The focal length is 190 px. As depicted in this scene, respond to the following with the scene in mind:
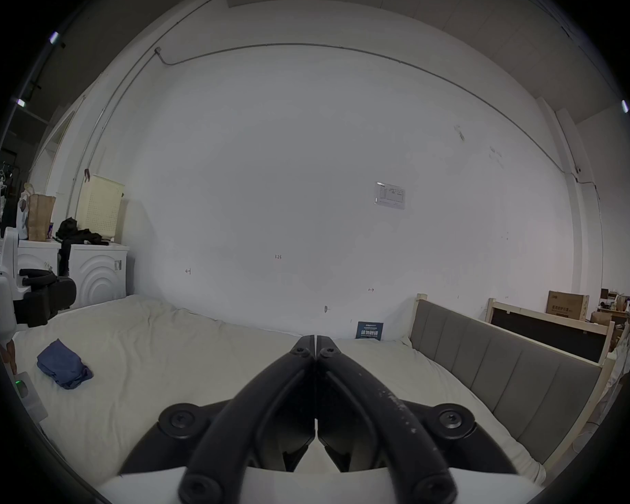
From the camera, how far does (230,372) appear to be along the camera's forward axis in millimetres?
600

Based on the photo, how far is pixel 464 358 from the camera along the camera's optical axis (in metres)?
0.566

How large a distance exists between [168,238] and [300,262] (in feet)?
3.319

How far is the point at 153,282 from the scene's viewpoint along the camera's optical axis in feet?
3.843

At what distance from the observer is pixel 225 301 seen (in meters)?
1.177

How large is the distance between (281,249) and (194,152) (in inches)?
41.50

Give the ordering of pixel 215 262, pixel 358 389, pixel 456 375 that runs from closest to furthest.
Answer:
pixel 358 389 → pixel 456 375 → pixel 215 262

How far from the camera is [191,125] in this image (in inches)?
47.59

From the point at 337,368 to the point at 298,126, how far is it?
149.7 cm

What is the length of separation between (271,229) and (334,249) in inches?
16.35

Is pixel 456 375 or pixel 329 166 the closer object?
pixel 456 375

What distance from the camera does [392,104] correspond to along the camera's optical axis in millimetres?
1234

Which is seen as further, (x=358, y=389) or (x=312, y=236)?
(x=312, y=236)

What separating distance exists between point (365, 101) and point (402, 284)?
4.748 ft

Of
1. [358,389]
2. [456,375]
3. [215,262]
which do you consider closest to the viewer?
[358,389]

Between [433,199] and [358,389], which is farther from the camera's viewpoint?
[433,199]

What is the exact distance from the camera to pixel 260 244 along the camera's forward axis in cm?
119.6

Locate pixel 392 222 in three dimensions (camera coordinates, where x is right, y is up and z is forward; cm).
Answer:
(51.4, 19.8, 121.6)

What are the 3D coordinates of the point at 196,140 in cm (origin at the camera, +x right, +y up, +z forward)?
(-96.0, 89.6, 120.7)

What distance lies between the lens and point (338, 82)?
48.34 inches

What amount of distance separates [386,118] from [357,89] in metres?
0.367

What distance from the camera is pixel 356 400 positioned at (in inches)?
2.09

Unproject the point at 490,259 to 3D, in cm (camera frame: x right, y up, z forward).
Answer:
(149.8, -6.3, 121.7)
